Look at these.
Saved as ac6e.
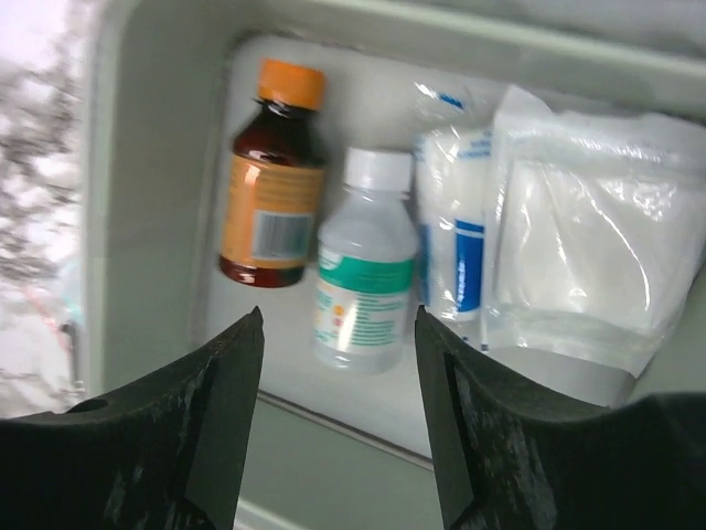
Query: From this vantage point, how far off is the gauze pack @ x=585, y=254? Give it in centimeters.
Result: roughly 18.1 cm
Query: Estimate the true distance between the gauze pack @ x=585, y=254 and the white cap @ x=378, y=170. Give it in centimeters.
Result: roughly 9.4 cm
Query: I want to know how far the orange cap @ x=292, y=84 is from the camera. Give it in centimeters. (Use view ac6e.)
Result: roughly 18.1 cm
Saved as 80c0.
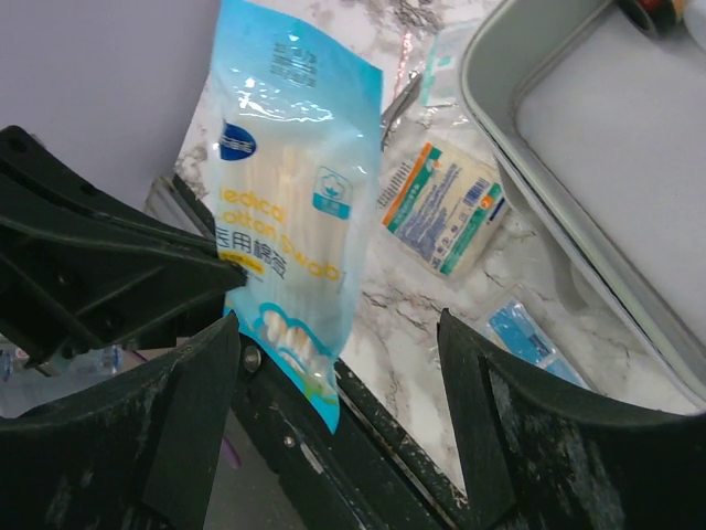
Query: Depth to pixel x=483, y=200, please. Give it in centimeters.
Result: roughly 32.5 cm
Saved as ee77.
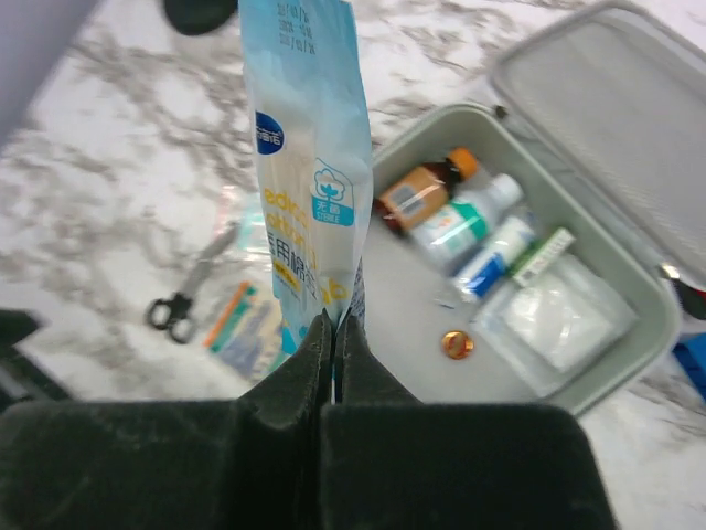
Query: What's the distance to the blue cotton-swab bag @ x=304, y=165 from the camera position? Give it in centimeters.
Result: roughly 13.3 cm
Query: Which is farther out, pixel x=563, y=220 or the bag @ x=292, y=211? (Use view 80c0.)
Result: pixel x=563, y=220
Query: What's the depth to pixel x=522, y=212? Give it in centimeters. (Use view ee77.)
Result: roughly 38.1 cm
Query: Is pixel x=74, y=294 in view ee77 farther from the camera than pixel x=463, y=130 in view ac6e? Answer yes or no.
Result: yes
